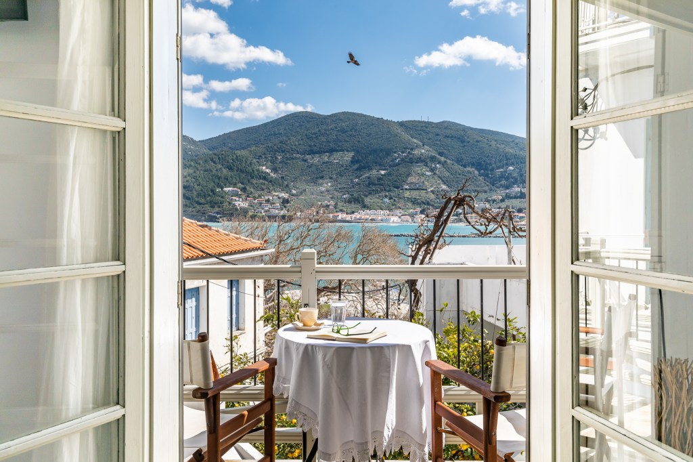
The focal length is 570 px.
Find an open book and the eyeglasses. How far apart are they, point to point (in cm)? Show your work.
Open book: at (350, 337), depth ≈ 231.1 cm
Eyeglasses: at (346, 328), depth ≈ 239.9 cm
Difference across the image ≈ 2.3 cm
Depth difference = 239.9 − 231.1 = 8.8 cm
Straight-line distance = √(difference across the image² + depth difference²) = √(2.3² + 8.8²) = 9.1 cm
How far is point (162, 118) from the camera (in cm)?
167.5
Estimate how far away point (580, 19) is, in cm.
161.1
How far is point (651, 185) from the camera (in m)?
1.535
